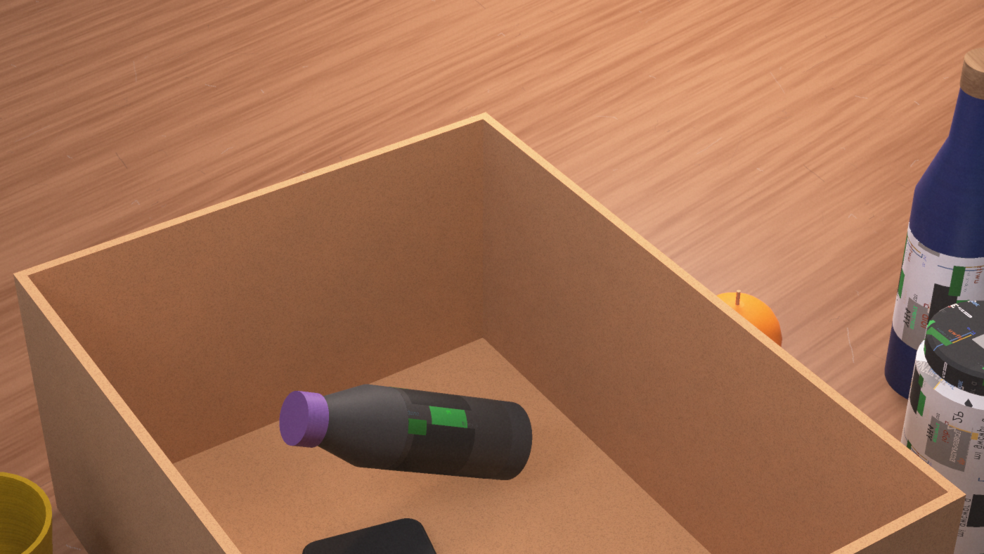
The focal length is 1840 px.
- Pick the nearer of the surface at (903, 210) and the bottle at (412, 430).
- The bottle at (412, 430).
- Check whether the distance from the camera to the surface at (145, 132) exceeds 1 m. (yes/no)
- Yes.
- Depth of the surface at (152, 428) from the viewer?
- 1.080 m.
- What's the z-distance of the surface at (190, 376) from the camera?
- 1.076 m.
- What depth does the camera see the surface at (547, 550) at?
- 1.046 m.
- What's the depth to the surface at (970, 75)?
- 1.036 m.
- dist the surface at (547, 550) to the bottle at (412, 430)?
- 0.107 m.
